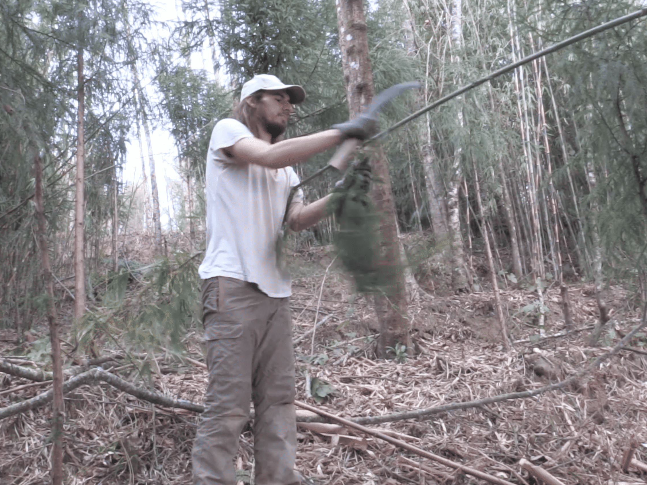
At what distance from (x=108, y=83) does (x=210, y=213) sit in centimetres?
346

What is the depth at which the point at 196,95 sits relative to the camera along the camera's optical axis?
8.16m

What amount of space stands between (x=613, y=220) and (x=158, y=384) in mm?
2432

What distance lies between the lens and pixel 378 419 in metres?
3.04

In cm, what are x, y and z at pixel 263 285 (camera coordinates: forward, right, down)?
(213, -22, 16)

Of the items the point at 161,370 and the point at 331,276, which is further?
the point at 161,370

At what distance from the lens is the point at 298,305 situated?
5.56m

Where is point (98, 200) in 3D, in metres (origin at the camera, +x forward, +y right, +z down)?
(7.19, -2.82, -0.53)

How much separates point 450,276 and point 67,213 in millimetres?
4224

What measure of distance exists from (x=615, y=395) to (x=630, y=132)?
1853mm

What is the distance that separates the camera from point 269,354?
7.17 ft

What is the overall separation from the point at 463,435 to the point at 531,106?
4394 mm

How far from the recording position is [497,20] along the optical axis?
690 cm

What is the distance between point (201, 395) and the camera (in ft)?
10.5

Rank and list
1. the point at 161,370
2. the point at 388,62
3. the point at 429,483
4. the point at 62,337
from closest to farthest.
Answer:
the point at 429,483, the point at 161,370, the point at 62,337, the point at 388,62

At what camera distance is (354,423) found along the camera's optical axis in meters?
2.91

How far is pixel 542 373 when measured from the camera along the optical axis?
3869mm

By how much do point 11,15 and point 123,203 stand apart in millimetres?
5372

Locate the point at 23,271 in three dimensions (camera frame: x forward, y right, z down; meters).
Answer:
(5.21, -2.74, 0.27)

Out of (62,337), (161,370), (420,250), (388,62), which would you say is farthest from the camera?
(388,62)

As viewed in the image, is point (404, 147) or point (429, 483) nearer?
point (429, 483)

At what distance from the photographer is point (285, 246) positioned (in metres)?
2.26

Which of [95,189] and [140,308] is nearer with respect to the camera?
[140,308]
